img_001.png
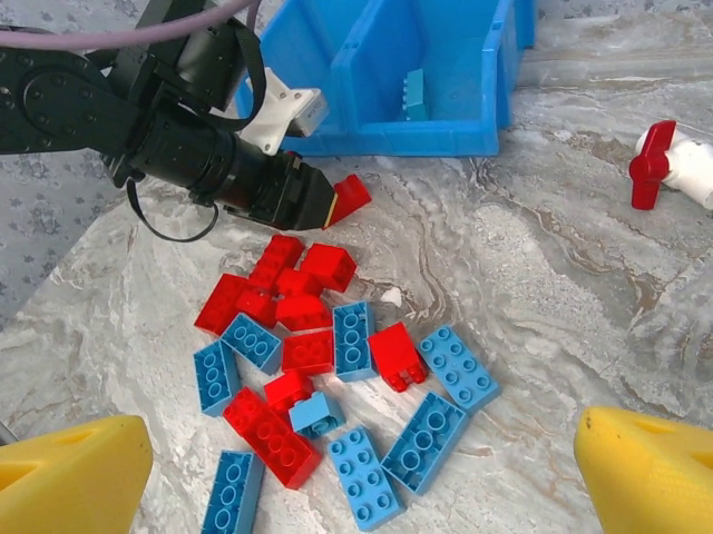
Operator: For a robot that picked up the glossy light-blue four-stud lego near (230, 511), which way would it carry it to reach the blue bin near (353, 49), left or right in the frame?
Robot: Right.
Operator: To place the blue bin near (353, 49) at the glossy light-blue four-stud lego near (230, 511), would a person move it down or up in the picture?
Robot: Down.
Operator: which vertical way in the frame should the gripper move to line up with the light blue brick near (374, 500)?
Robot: Down.
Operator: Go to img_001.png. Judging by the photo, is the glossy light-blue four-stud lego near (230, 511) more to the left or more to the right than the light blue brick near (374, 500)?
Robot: Left.
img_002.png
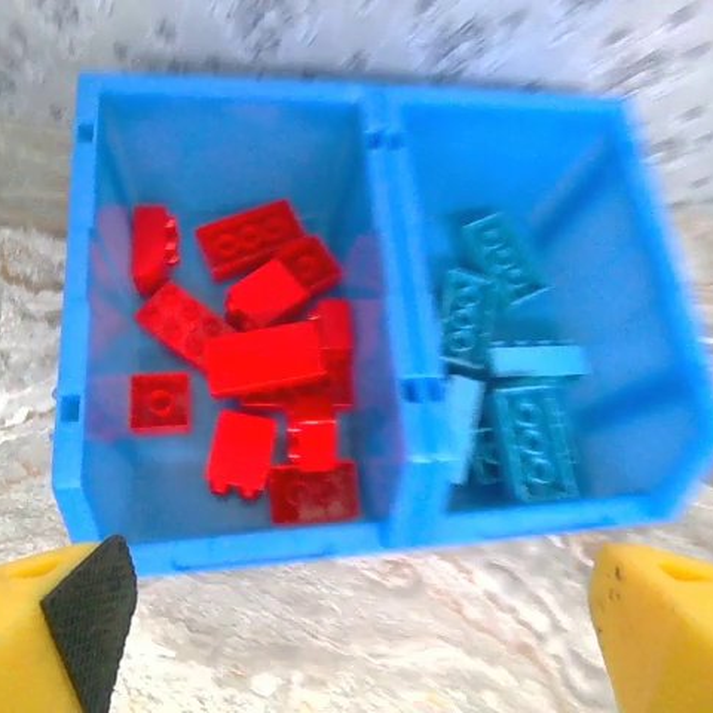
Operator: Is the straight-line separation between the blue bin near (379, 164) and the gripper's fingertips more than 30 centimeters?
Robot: No.
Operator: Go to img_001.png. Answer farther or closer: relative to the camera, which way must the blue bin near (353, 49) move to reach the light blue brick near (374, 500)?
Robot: Closer.
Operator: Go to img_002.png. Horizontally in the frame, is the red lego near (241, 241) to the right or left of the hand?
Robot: Left.
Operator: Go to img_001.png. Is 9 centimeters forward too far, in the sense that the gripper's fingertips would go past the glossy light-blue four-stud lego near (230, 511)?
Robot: No.
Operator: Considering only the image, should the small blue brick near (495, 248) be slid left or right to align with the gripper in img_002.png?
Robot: Left.
